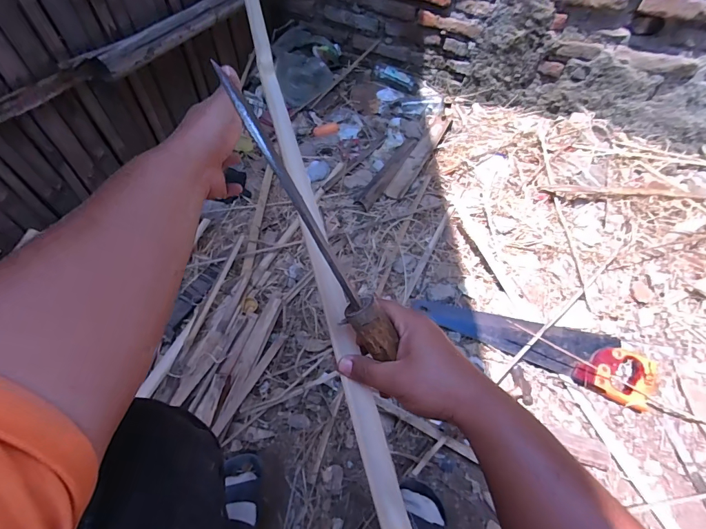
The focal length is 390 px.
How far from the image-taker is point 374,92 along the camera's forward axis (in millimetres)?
1334

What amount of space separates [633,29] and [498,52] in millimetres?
350

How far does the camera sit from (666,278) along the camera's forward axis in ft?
3.009

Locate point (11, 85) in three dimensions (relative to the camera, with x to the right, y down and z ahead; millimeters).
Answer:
(-644, -338, 737)

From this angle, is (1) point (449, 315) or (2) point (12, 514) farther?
(1) point (449, 315)

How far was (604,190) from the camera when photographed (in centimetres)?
105.3

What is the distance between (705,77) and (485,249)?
0.818m

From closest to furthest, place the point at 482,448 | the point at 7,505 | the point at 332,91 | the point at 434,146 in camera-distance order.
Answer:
the point at 7,505 → the point at 482,448 → the point at 434,146 → the point at 332,91

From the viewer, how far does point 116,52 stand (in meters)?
0.869

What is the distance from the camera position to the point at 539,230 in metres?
0.992

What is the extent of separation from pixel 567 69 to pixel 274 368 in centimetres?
119.8

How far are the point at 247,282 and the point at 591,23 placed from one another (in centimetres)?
116.7

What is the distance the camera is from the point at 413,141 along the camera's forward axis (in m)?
1.186

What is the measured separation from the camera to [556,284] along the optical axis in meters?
0.910

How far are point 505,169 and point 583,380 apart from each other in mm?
608

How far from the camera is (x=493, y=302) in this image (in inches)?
34.98

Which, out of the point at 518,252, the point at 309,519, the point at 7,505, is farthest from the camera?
the point at 518,252

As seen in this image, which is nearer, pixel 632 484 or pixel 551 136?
pixel 632 484

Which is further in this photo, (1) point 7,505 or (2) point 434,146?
(2) point 434,146

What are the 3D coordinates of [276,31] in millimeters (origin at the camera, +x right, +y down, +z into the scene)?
(-265, -804, 1348)

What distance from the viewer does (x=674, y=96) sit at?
1133 millimetres

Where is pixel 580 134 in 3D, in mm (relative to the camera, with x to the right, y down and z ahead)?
(699, -399, 1199)

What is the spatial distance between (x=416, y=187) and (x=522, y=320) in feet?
1.468
